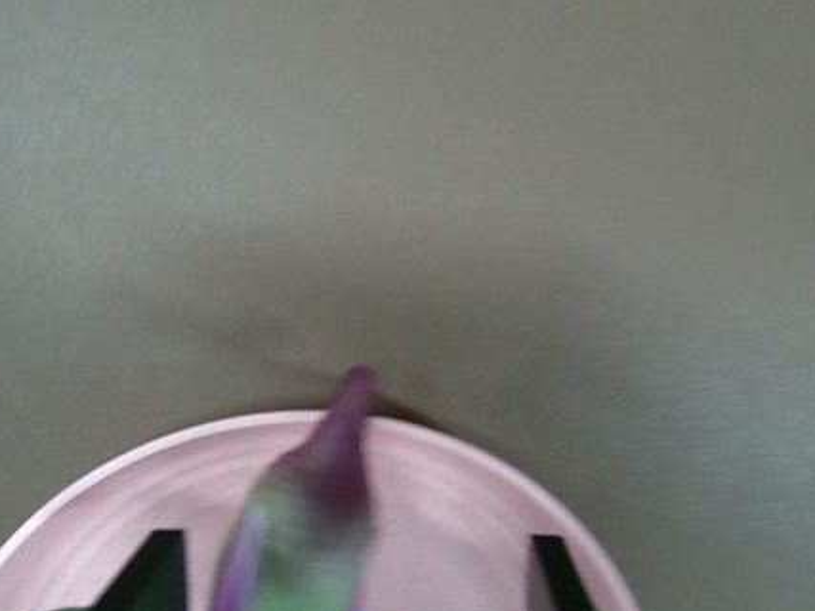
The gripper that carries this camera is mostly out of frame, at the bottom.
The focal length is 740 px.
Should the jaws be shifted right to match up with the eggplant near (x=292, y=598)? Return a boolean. false
